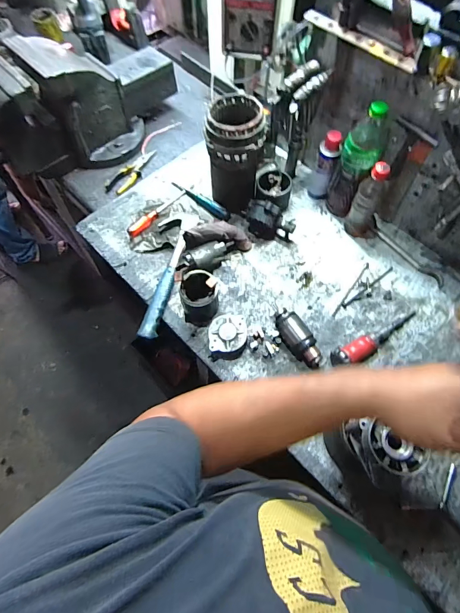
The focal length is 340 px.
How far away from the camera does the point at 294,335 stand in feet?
2.275

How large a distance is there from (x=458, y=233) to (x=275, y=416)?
0.662 metres

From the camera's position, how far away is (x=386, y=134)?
2.301 ft

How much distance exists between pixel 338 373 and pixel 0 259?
193.4 cm

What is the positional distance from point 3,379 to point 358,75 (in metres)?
1.681

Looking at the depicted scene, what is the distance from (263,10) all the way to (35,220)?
146.0 centimetres

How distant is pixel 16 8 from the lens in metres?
1.357

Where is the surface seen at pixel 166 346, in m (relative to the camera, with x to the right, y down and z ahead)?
(-0.246, 0.156, 1.336)

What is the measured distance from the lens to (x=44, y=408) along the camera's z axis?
1498mm

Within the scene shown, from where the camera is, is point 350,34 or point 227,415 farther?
point 350,34

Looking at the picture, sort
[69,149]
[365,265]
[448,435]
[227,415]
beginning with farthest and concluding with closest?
[69,149] > [365,265] > [227,415] > [448,435]

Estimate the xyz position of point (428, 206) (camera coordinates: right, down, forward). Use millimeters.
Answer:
(441, -223, 764)

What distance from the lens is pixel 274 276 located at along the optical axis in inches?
31.69

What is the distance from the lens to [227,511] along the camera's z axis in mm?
279

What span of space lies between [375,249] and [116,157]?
2.509 feet

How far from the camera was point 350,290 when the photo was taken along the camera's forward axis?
0.782 m

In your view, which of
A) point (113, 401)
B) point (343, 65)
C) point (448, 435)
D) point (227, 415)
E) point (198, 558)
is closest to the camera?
point (198, 558)

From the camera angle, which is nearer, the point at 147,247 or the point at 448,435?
the point at 448,435

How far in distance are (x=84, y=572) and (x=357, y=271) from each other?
0.764 m

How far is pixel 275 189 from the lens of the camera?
878mm

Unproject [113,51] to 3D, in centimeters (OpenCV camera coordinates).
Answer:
(-42.7, -93.1, 125.4)

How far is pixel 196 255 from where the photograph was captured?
2.501 feet
